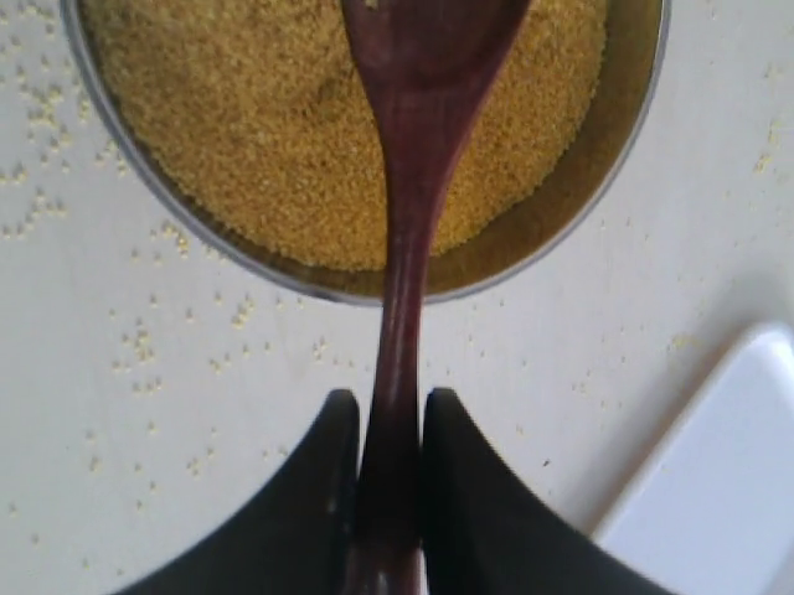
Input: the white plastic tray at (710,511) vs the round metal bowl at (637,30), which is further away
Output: The white plastic tray
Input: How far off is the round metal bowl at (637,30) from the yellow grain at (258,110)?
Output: 103 mm
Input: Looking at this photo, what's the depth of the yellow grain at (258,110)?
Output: 136 mm
